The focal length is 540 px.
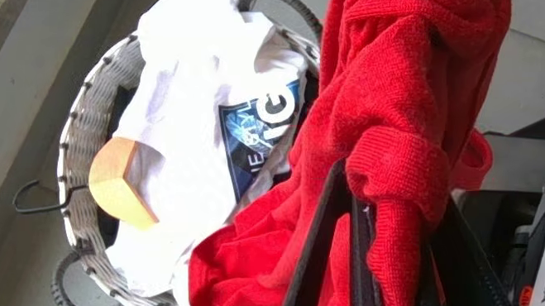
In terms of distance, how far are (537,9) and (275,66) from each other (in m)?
0.640

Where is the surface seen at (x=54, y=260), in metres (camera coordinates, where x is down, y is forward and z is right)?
(0.193, 0.991, -0.384)

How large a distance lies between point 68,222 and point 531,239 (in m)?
0.518

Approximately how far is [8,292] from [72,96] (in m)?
0.369

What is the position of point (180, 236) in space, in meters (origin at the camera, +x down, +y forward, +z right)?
(0.097, 0.628, -0.103)

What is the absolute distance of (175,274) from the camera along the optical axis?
625mm

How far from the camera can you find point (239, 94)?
2.158 feet

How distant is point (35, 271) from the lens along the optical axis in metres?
0.985

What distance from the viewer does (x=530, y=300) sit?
45.4 cm

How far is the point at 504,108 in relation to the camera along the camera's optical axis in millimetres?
962

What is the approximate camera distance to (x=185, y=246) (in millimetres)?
622

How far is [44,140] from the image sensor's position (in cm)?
102.0

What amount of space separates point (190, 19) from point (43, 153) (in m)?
0.510

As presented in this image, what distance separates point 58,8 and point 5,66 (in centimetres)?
13.5

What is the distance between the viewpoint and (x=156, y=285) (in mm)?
637

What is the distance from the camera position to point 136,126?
26.05 inches

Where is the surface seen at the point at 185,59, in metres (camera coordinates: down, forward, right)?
(-0.109, 0.663, -0.100)
